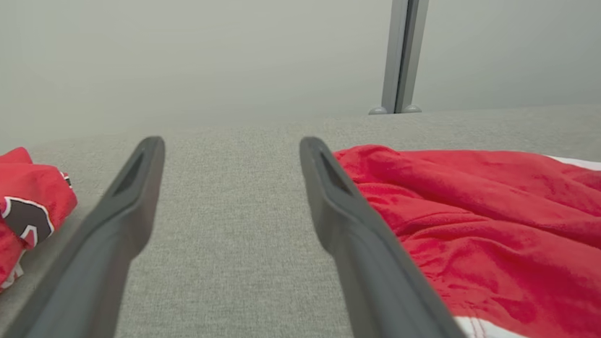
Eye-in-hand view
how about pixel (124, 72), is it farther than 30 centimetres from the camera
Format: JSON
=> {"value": true}
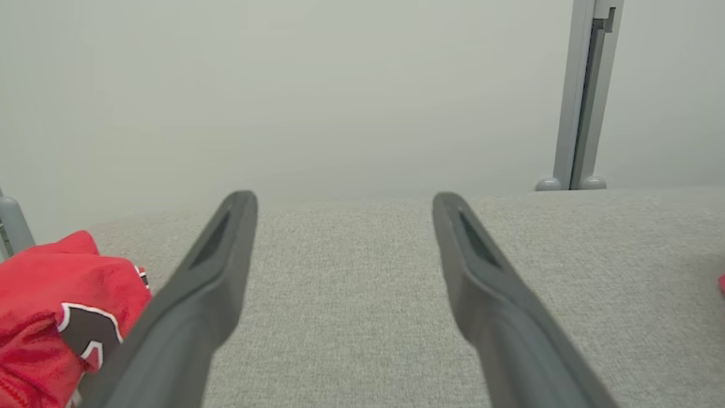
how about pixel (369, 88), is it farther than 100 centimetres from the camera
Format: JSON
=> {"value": false}
